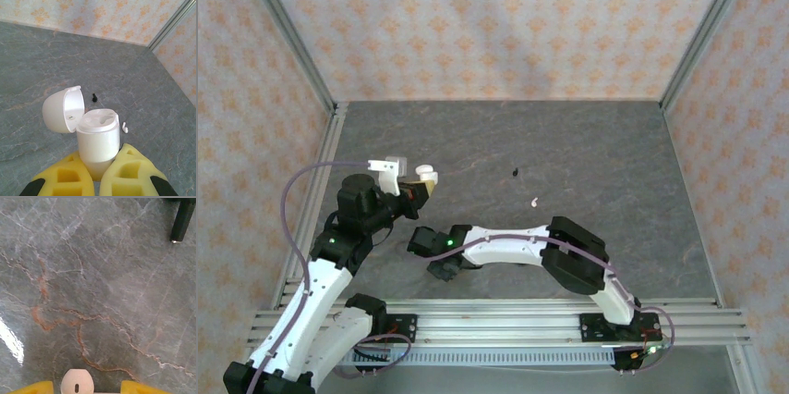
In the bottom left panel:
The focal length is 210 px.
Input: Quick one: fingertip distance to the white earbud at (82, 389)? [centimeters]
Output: 0.6 centimeters
